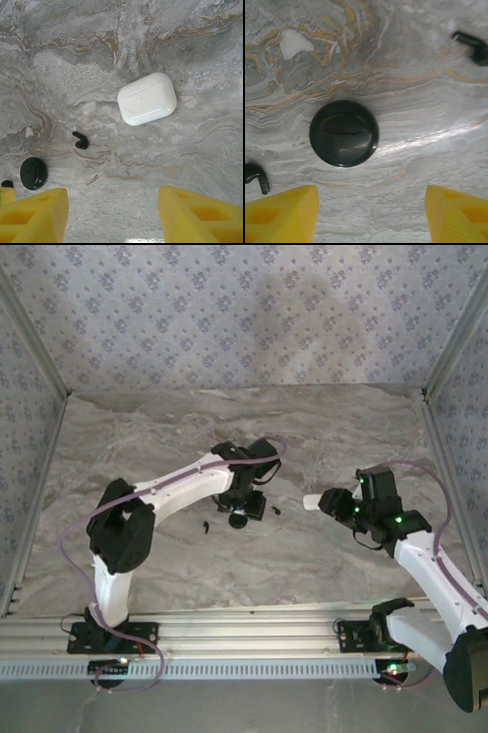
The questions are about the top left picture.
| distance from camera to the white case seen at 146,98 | 19 cm. |
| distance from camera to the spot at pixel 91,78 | 26 cm. |
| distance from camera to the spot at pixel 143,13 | 22 cm. |
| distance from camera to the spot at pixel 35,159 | 29 cm. |
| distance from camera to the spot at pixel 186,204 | 7 cm. |
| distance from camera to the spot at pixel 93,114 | 25 cm. |
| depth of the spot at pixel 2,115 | 36 cm. |
